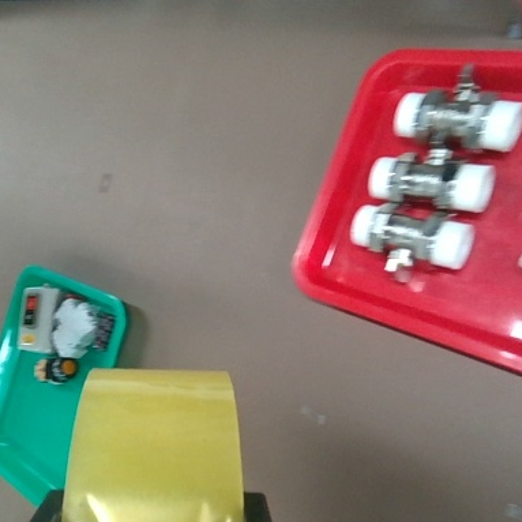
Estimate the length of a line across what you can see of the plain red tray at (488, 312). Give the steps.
True size ≈ 28.3 cm
Edges: (459, 51), (459, 350)
Apparent size = 350 − 51 = 299 px
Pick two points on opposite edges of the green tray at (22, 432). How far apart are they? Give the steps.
True size ≈ 33.3 cm
Edges: (10, 483), (80, 282)
Apparent size = √((80 − 10)² + (483 − 282)²) = 213 px
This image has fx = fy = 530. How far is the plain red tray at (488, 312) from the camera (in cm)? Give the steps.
Distance from the camera = focal length × true size ÷ apparent size = 530 × 28.3 ÷ 299 = 50.2 cm
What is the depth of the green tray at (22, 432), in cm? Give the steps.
Distance from the camera = focal length × true size ÷ apparent size = 530 × 33.3 ÷ 213 = 82.9 cm
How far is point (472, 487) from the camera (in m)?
0.473
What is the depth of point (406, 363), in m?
0.520
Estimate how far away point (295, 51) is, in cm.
64.2
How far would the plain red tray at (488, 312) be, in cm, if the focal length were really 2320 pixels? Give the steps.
Distance from the camera = focal length × true size ÷ apparent size = 2320 × 28.3 ÷ 299 = 219.6 cm
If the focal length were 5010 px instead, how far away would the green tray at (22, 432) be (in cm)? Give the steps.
Distance from the camera = focal length × true size ÷ apparent size = 5010 × 33.3 ÷ 213 = 783.3 cm
